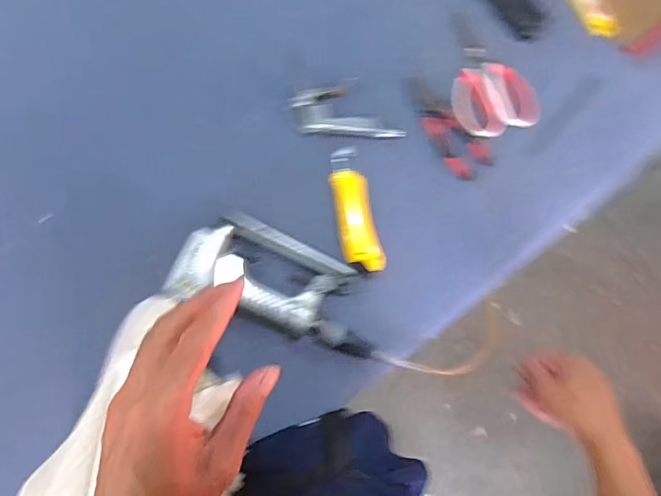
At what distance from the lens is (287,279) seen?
555 millimetres

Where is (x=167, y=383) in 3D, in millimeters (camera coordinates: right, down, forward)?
(-86, 71, 235)

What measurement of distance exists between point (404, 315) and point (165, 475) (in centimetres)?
43.3

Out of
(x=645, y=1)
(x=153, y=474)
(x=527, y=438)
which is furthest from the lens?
(x=527, y=438)

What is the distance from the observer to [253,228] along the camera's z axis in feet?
1.760

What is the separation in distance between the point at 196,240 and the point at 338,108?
0.255m

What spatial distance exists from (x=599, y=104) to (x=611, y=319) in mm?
1011

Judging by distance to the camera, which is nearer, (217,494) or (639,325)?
(217,494)

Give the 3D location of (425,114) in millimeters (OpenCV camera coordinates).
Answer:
(129, -183, 608)

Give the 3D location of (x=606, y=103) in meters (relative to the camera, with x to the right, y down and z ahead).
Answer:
(0.403, -0.211, 0.648)

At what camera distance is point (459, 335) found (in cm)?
140.3

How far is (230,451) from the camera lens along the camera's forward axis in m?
0.252

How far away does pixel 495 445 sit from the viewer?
1.309 meters

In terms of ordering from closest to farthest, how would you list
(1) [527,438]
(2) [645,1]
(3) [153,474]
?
(3) [153,474] → (2) [645,1] → (1) [527,438]

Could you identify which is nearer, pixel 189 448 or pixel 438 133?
pixel 189 448

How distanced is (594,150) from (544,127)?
9.8 cm

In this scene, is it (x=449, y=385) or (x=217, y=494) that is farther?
(x=449, y=385)

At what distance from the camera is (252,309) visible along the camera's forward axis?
1.727 feet

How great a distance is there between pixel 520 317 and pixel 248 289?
1127 millimetres

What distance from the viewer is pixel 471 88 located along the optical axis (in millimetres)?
616

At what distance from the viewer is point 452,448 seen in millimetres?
1315

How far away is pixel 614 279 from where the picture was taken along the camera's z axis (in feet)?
4.639

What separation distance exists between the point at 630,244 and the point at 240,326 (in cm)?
136.5
